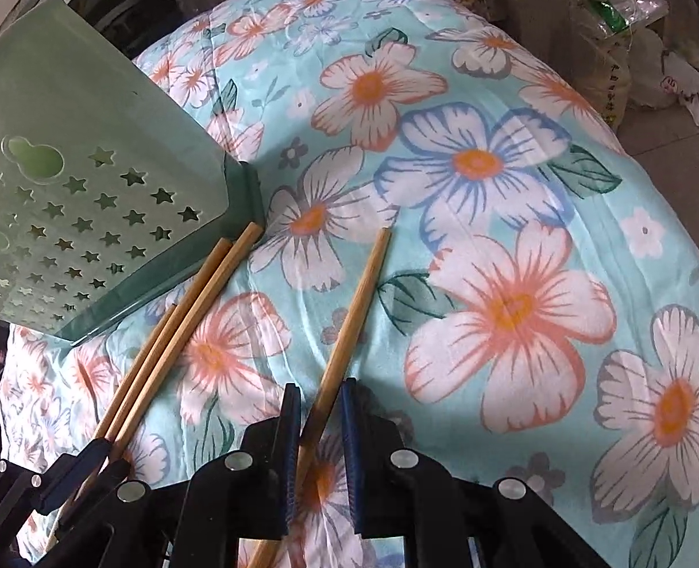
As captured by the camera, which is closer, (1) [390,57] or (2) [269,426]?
(2) [269,426]

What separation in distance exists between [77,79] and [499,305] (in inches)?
6.04

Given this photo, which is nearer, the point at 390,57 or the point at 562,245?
the point at 562,245

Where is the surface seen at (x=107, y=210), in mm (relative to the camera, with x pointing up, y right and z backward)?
(32, -98, -118)

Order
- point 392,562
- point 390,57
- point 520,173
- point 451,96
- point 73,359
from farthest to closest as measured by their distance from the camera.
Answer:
point 73,359, point 390,57, point 451,96, point 520,173, point 392,562

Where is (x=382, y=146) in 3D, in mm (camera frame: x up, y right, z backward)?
(57, 14, -139)

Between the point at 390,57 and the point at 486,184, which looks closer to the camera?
the point at 486,184

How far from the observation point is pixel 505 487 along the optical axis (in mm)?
65

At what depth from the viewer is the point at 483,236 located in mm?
113

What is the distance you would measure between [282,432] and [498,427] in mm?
63

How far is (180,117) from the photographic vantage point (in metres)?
0.13

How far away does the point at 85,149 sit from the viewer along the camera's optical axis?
0.295 feet

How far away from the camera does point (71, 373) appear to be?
0.17m

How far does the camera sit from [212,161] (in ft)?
0.48

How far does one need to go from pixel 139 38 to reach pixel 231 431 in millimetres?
820

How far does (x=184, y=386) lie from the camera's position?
0.465 ft

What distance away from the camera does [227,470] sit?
70 millimetres

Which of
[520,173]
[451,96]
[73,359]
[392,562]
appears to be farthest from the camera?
[73,359]

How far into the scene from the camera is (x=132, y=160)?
10.4cm

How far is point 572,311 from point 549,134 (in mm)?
66

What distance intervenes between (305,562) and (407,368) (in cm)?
7.9

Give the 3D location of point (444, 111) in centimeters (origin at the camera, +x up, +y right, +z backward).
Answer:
(7.2, 4.0, -13.1)

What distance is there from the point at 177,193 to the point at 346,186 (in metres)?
0.07
